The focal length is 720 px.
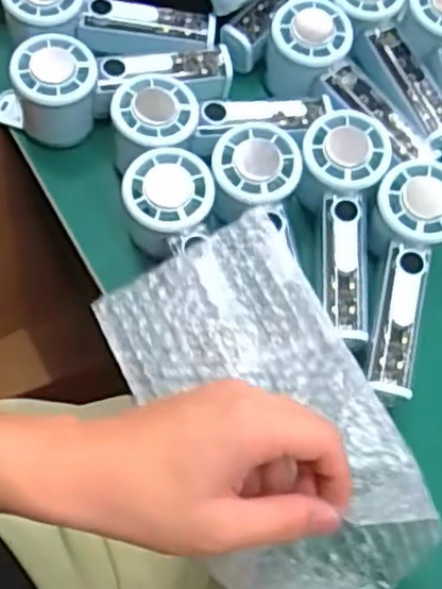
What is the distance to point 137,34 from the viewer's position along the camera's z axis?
1.742 feet

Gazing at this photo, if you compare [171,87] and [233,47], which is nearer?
[171,87]

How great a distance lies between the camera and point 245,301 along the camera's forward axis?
428 mm

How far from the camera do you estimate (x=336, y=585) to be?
35.4cm

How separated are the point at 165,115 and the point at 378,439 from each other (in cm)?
24.7

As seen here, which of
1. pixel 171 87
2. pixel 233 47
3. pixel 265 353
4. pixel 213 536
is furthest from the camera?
pixel 233 47

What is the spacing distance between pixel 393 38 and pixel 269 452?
354 mm

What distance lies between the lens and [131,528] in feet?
1.022

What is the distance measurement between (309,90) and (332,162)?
0.259ft

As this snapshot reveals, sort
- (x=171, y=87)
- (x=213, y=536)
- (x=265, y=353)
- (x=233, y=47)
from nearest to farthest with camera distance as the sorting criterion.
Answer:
(x=213, y=536) → (x=265, y=353) → (x=171, y=87) → (x=233, y=47)

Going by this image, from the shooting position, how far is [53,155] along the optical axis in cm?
52.6

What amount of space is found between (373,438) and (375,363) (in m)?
0.075

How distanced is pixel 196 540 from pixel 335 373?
5.06 inches

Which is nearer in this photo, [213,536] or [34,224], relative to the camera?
[213,536]

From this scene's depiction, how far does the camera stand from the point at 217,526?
31.3 centimetres

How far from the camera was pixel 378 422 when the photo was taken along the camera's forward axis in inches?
14.74

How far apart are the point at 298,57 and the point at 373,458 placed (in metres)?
0.284

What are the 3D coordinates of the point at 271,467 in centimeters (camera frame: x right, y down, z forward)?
(2.5, 8.7, 36.1)

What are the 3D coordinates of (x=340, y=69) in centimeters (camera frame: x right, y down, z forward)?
(8.5, -16.0, 51.1)

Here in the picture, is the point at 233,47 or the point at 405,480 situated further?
the point at 233,47

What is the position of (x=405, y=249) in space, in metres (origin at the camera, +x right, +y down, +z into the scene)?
(0.117, -0.029, 0.455)

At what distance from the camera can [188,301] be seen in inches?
17.04

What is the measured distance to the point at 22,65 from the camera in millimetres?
486
